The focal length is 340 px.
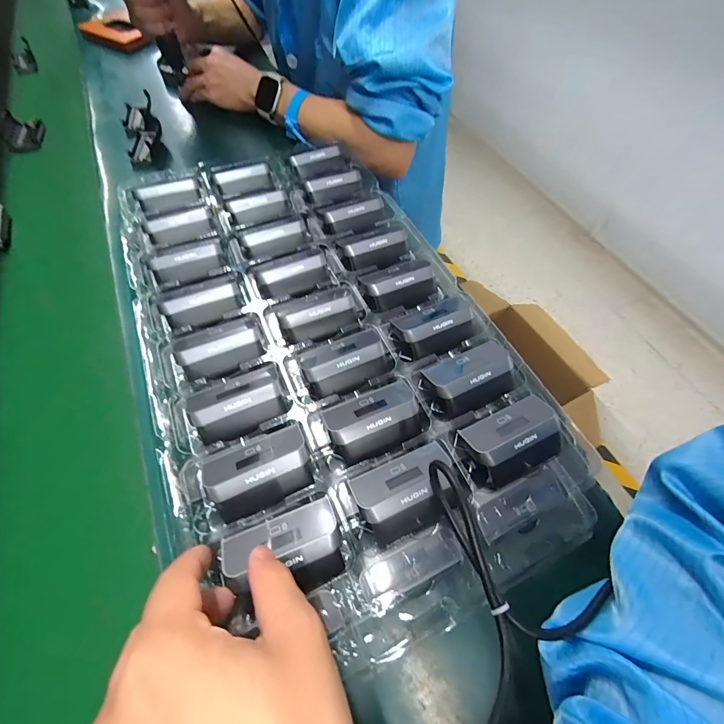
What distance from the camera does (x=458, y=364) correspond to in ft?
0.967

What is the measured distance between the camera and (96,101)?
1.904ft

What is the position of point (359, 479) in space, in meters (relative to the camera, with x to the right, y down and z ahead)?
(-0.002, 0.085, 0.247)

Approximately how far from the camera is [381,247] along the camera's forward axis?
363 millimetres

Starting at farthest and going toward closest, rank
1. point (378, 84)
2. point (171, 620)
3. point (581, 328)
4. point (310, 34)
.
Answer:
point (581, 328), point (310, 34), point (378, 84), point (171, 620)

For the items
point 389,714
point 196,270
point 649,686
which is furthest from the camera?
point 196,270

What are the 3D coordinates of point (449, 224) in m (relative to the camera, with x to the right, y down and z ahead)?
(0.373, -0.585, 1.454)

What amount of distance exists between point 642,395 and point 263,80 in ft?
4.409

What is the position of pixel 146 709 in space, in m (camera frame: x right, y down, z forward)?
(-0.073, 0.118, 0.116)

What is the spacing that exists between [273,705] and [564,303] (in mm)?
1444

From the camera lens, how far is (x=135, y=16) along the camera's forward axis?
1.663ft

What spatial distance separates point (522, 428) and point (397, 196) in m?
0.539

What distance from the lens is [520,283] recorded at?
4.434 ft

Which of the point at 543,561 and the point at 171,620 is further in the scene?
the point at 543,561

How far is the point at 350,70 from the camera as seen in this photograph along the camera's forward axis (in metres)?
0.419

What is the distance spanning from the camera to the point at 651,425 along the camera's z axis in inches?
42.04

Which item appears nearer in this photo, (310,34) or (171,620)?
(171,620)

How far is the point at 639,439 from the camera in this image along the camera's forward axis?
1050 millimetres

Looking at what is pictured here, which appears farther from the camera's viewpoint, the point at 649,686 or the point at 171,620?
the point at 649,686

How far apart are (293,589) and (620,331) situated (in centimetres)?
144.2

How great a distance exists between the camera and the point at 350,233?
37.9cm

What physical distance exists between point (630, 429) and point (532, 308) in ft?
1.677

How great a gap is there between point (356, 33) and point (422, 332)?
0.361 metres
